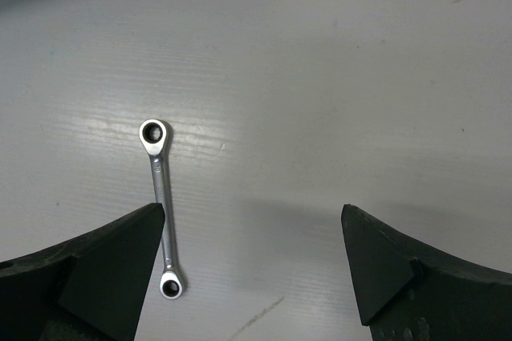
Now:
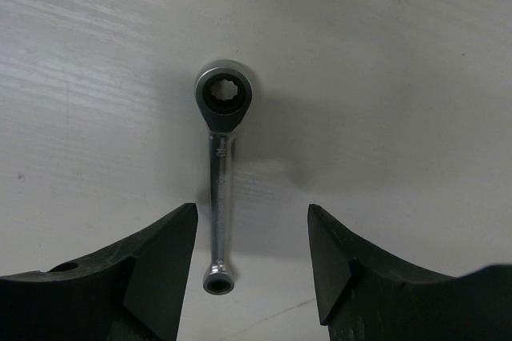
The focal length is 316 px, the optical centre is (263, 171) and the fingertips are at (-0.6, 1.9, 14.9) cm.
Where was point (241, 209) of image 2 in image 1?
[182, 216]
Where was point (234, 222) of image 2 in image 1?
[178, 227]
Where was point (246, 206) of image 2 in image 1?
[182, 212]
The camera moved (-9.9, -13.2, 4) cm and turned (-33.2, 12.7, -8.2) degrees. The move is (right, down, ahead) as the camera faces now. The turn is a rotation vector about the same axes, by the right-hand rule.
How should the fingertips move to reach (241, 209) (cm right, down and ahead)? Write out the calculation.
Same point in image 1: (182, 216)
Lens distortion: small
With the camera's turn undone = (182, 216) rotated by (33.2, -12.7, 8.2) degrees = (94, -4)
Shift in y = -4 - 209 = -213 px
Pixels from centre = -4 - 171 = -175 px
Depth = (focal length * move down - pixels from centre * move ahead) / shift = (316 * (-13.2) - (-175) * 4) / (-213) = (-4171.2 - (-700)) / (-213) = -3471.2 / (-213) = 16.3 cm
Right of the camera = (x - centre x) * depth / focal length = (241 - 263) * 16.3 / 316 = -1.1 cm
Down from the camera = (y - centre y) * depth / focal length = (209 - 171) * 16.3 / 316 = 2.0 cm
From the fingertips = (right, down, depth) - fingertips = (-1.1, 2.0, 16.3) - (-0.6, 1.9, 14.9) = (-0.5, 0.1, 1.4) cm
Between the fingers? maybe
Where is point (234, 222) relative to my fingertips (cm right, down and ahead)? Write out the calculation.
Same point in image 1: (178, 227)
Lens distortion: small
With the camera's turn undone = (178, 227) rotated by (33.2, -12.7, 8.2) degrees = (90, 10)
Shift in y = 10 - 222 = -212 px
Pixels from centre = 10 - 171 = -161 px
Depth = (focal length * move down - pixels from centre * move ahead) / shift = (316 * (-13.2) - (-161) * 4) / (-212) = (-4171.2 - (-644)) / (-212) = -3527.2 / (-212) = 16.6 cm
Right of the camera = (x - centre x) * depth / focal length = (234 - 263) * 16.6 / 316 = -1.5 cm
Down from the camera = (y - centre y) * depth / focal length = (222 - 171) * 16.6 / 316 = 2.7 cm
From the fingertips = (right, down, depth) - fingertips = (-1.5, 2.7, 16.6) - (-0.6, 1.9, 14.9) = (-0.9, 0.8, 1.7) cm
Between the fingers? no
